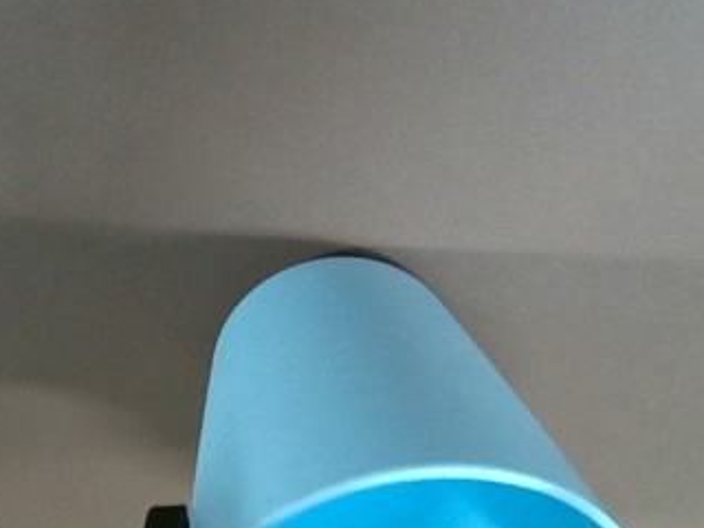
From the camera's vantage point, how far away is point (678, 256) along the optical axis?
198 mm

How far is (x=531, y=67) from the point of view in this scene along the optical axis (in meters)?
0.175

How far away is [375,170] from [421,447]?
75 mm

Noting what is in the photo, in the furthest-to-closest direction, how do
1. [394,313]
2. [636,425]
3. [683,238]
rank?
[636,425]
[683,238]
[394,313]

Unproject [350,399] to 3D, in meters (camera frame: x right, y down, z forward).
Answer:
(0.000, 0.022, 0.140)

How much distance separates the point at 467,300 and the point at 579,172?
0.039m

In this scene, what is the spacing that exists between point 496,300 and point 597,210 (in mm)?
30

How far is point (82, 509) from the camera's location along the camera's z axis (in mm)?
232

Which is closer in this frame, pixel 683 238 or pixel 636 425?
pixel 683 238

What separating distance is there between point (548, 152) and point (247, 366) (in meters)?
0.078

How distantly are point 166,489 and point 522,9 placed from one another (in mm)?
151

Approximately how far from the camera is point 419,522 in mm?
193

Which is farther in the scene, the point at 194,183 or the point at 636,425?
the point at 636,425

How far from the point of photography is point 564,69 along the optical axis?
6.91 inches

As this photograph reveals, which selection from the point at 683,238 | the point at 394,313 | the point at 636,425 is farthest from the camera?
the point at 636,425

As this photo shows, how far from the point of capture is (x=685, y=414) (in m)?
0.222

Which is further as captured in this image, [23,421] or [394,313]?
[23,421]

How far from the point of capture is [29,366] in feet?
0.679

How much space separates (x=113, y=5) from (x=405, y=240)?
0.081m

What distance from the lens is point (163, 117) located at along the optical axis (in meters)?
0.176

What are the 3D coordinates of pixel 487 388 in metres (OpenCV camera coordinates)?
(0.023, 0.022, 0.153)

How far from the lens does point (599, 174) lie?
0.187 meters

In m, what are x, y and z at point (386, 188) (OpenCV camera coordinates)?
(0.007, -0.017, 0.187)
